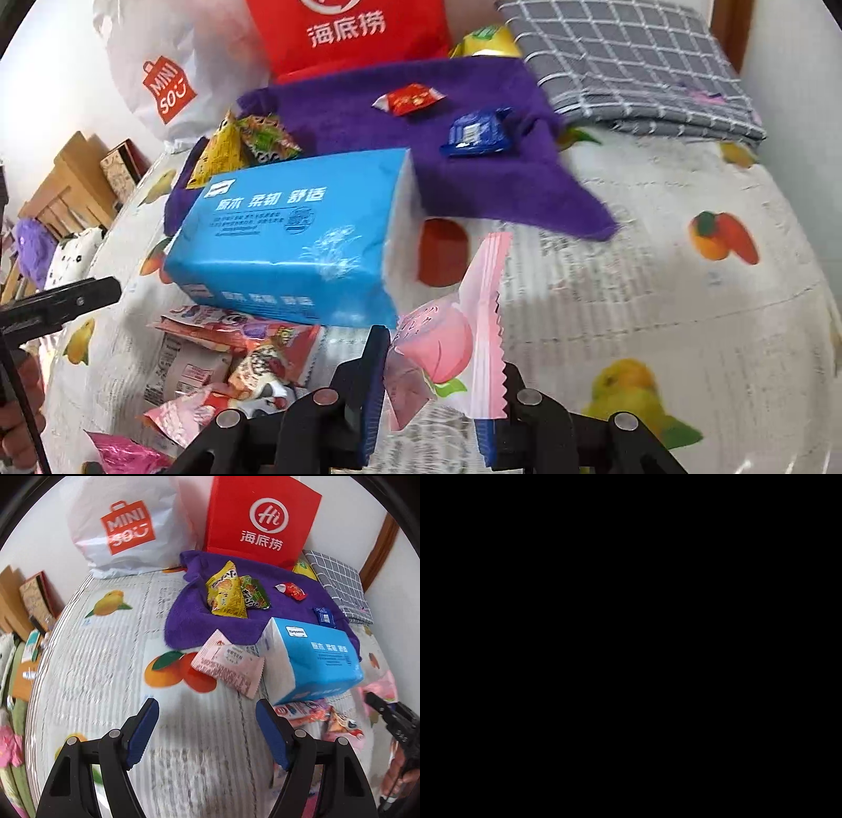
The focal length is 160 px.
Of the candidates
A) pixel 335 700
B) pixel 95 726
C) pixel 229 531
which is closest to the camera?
pixel 95 726

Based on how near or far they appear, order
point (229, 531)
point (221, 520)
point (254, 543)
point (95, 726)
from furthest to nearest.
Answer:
point (254, 543) > point (229, 531) > point (221, 520) > point (95, 726)

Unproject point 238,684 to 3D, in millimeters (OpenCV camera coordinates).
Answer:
(35, 27, 173)

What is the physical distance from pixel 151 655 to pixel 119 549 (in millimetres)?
218

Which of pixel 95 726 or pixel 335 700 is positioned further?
pixel 335 700

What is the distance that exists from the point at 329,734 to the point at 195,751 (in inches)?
5.80

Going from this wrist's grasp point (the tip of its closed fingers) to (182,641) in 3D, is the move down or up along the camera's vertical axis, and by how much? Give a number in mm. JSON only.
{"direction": "up", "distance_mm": 56}

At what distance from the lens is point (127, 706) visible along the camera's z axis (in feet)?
0.497

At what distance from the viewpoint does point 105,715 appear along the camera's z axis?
141 millimetres

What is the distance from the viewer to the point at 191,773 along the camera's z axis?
0.126m

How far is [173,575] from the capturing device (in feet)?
0.929

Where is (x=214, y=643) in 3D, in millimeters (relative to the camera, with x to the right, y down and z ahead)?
(9, -18, 190)

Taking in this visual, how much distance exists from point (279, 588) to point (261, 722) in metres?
0.303

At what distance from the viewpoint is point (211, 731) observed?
0.499ft

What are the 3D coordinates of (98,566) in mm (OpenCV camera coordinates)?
(-225, -190, 236)

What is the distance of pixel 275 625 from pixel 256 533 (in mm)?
241

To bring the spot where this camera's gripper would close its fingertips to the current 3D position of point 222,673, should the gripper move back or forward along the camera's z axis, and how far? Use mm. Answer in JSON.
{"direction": "forward", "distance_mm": 44}

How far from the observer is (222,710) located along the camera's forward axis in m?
0.165

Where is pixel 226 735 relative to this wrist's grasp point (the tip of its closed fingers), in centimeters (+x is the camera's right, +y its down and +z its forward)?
(2.0, 4.3, 2.1)

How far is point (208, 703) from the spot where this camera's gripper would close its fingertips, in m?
0.039

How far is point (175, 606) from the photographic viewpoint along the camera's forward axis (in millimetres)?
192

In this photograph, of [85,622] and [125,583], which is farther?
[125,583]

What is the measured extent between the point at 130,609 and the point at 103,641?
0.068m

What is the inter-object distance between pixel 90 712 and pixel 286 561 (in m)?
0.467

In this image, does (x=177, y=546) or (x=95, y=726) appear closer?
(x=95, y=726)

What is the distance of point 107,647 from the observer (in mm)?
185

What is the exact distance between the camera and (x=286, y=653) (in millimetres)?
146
